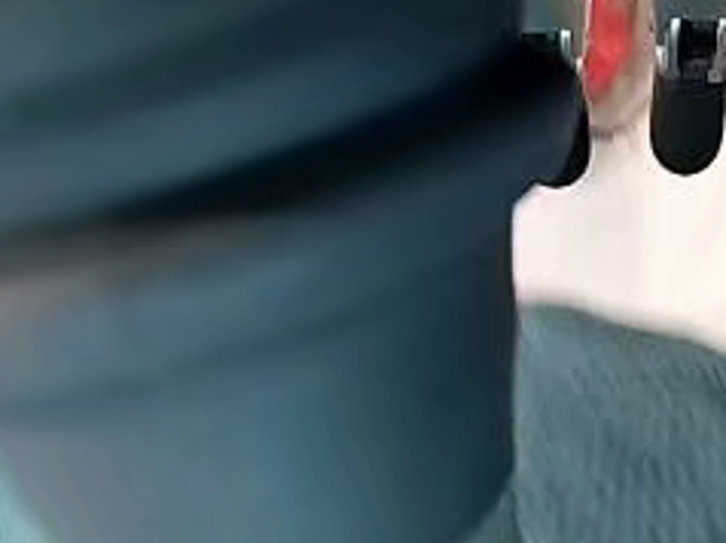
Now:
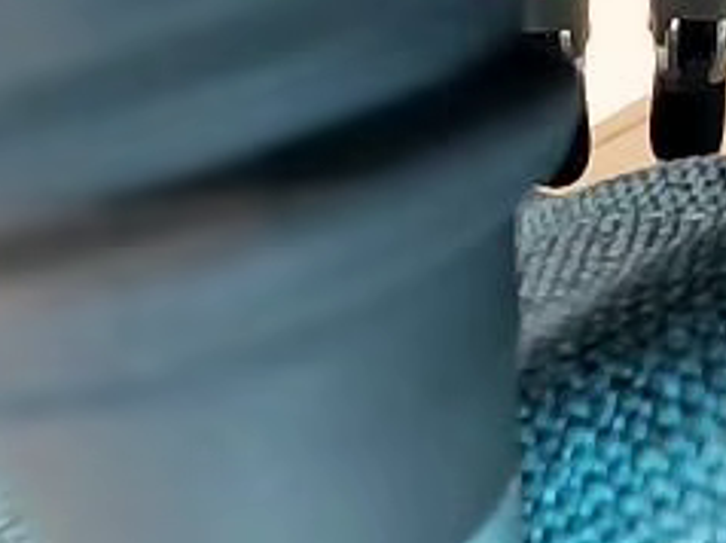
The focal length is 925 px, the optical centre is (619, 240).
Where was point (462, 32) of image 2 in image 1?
on the gripper
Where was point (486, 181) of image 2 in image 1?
on the gripper
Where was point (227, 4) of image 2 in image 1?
on the gripper
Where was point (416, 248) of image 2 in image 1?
on the gripper
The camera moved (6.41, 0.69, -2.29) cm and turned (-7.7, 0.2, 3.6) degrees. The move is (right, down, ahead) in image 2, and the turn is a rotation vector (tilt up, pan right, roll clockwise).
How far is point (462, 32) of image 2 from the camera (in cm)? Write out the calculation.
In image 1: it moves with the camera, so can't triangulate
Depth: about 5.6 cm
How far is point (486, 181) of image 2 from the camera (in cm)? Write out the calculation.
In image 1: it moves with the camera, so can't triangulate
Depth: about 5.9 cm
